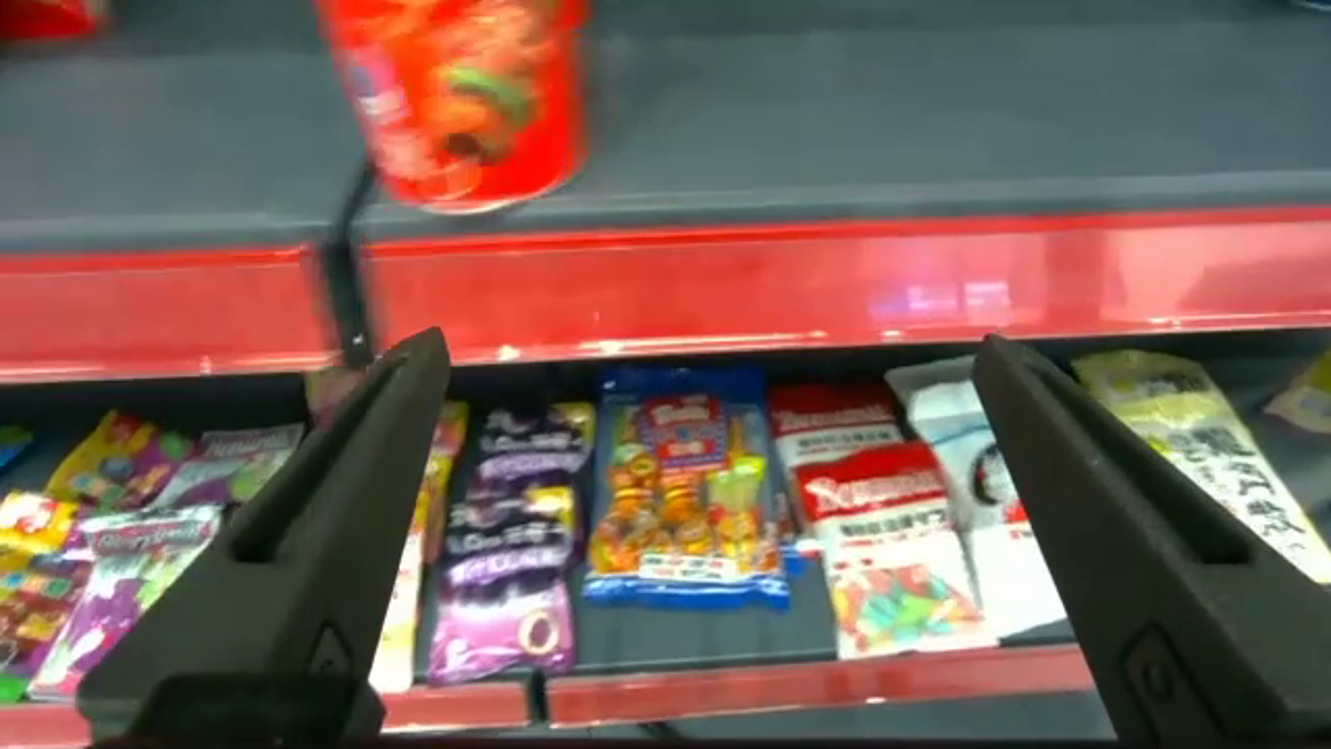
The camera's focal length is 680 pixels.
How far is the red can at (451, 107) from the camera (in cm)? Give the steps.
Physical span ≈ 6.6 cm
Edge pixels: (356, 107), (583, 107)
Apparent span = 583 − 356 = 227 px
Distance from the camera = focal length × physical span ÷ apparent span = 680 × 6.6 ÷ 227 = 19.8 cm
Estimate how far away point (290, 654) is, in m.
0.071
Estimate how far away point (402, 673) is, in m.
0.512
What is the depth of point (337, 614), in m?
0.083
